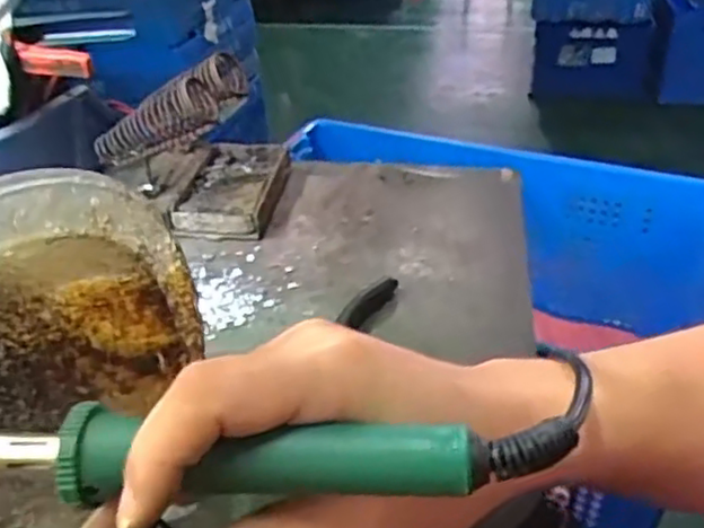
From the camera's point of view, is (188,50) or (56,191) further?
(188,50)

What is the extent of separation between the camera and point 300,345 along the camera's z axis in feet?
0.803

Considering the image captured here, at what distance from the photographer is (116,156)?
1.733 feet

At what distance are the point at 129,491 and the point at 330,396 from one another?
0.065m

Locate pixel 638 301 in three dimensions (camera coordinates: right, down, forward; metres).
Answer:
(0.393, 0.052, 1.074)

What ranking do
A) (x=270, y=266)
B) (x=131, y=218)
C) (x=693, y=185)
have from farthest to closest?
(x=693, y=185) → (x=270, y=266) → (x=131, y=218)

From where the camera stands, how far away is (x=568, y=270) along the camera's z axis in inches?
42.17

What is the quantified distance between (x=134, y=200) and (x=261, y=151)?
1.187 feet

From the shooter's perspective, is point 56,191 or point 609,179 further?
point 609,179

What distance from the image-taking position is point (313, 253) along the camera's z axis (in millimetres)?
517

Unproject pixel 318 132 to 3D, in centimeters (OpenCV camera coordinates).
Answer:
(-5.0, -19.6, 112.7)

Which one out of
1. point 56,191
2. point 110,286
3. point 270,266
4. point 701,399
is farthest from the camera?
point 270,266

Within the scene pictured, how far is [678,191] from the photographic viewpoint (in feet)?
3.302

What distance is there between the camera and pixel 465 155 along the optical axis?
110.2 centimetres

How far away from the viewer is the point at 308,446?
0.751 feet

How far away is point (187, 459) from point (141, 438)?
0.015 meters

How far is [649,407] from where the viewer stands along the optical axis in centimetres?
30.1

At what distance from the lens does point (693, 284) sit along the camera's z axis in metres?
1.063

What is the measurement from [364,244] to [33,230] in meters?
0.322

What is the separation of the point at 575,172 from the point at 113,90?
0.931 m

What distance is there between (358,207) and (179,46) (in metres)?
1.114

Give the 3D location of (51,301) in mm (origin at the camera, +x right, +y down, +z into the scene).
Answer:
(-116, 15, 286)

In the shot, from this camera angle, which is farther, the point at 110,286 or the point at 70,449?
the point at 110,286
